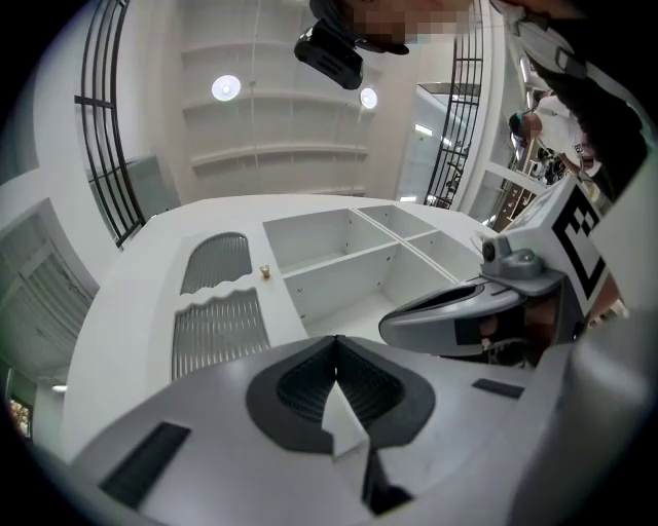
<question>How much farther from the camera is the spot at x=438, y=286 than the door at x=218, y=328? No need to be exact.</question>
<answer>~0.2 metres</answer>
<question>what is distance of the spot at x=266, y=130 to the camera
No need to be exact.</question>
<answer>~3.1 metres</answer>
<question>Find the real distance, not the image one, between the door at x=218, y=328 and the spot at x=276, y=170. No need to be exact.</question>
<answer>~4.7 metres</answer>
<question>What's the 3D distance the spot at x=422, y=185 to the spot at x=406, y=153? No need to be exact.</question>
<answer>~1.8 metres</answer>
